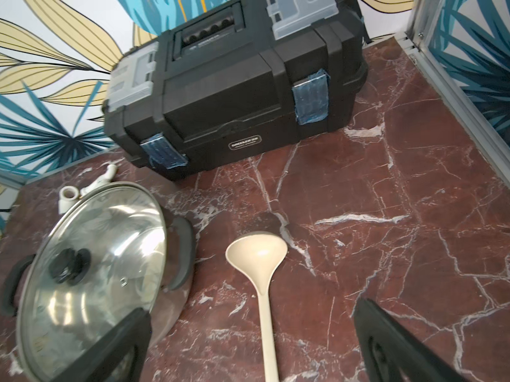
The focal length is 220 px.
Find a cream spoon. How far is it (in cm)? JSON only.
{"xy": [264, 297], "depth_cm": 32.1}
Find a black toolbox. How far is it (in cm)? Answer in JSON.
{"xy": [232, 89], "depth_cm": 29.5}
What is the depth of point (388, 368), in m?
0.075
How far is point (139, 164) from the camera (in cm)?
39.1
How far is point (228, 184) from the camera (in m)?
0.433
